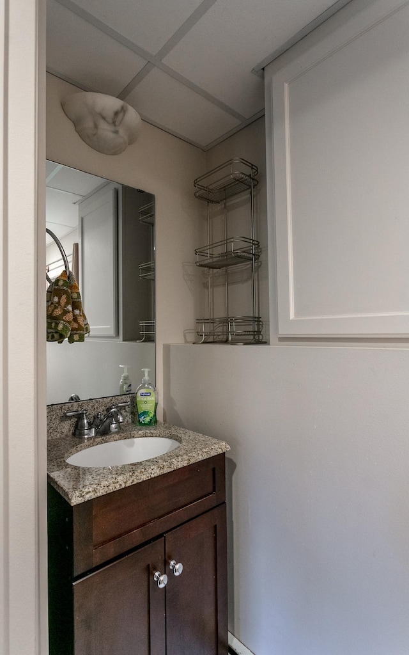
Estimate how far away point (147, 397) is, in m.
1.424
